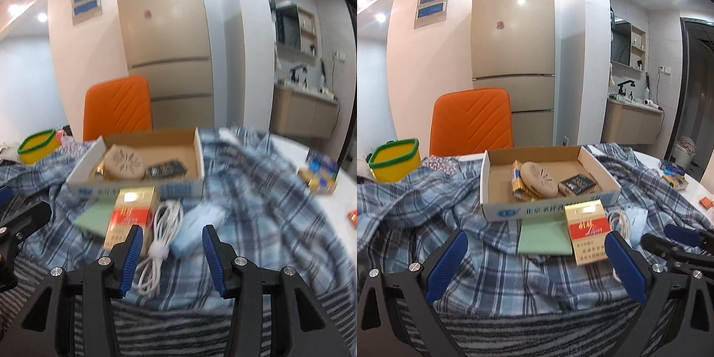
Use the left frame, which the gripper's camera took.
Query: Do you think the point at <109, 186> or the pale blue mask at <194, 228> is closer to the camera?
[1] the point at <109, 186>
[2] the pale blue mask at <194, 228>
Result: 2
Query: Do you think the point at <120, 148> or the point at <162, 314> is closer to the camera?
[1] the point at <120, 148>
[2] the point at <162, 314>
Result: 2
Query: Do you think the point at <189, 198> or the point at <100, 227> is closer to the camera?
[1] the point at <100, 227>
[2] the point at <189, 198>
Result: 1
Query: Do you think the point at <315, 223> or the point at <96, 271> is closer to the camera?
[1] the point at <96, 271>
[2] the point at <315, 223>
Result: 1
Query: Q: distance between the point at <162, 314> and the pale blue mask at <194, 228>?
[1] 13.3 inches
[2] 4.0 inches
[3] 7.3 inches
[4] 24.1 inches
Result: 2
